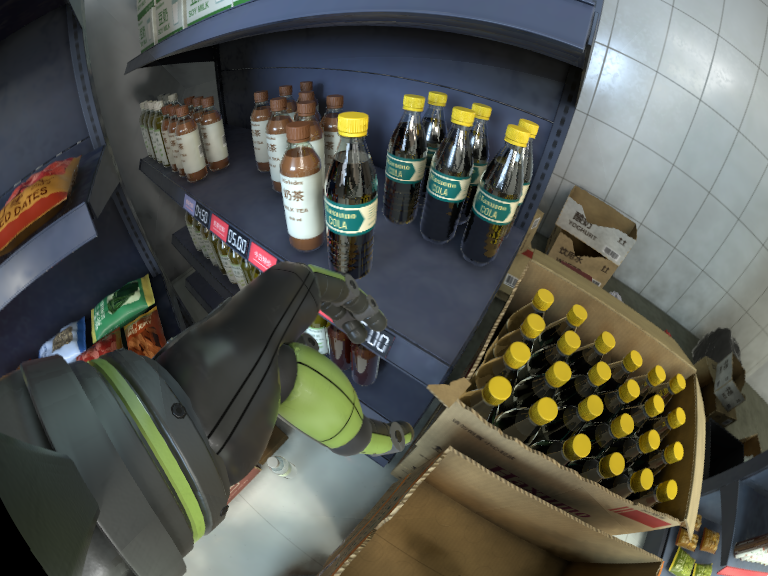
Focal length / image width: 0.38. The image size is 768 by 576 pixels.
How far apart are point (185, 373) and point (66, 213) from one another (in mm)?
338

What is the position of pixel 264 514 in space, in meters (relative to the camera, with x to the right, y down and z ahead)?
(-0.383, 0.727, 0.693)

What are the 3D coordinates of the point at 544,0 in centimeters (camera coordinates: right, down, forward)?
(9.7, -17.5, 9.7)

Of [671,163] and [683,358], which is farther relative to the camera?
[671,163]

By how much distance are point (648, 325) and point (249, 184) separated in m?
0.908

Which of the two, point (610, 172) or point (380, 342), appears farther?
point (610, 172)

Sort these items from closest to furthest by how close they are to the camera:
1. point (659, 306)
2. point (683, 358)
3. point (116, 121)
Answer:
point (683, 358)
point (116, 121)
point (659, 306)

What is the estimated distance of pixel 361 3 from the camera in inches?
5.94

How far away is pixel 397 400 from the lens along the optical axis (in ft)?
2.216

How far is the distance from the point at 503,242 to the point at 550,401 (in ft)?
1.026

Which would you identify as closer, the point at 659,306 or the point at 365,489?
the point at 365,489

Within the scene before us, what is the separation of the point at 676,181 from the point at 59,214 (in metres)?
2.295

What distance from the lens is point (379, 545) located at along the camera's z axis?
0.356 meters

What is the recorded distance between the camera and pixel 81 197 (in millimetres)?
205

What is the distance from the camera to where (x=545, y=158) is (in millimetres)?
441

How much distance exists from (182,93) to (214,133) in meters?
0.701

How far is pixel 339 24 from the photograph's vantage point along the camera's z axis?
0.428 m

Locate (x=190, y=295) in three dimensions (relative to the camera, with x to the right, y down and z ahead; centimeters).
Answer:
(-96.5, 3.7, 125.0)

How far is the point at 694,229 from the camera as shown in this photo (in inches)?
41.50

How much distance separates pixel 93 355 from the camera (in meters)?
0.382

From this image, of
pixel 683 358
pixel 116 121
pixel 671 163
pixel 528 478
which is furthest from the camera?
pixel 671 163

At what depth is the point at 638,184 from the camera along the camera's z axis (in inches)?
47.44

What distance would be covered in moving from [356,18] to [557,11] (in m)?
0.337
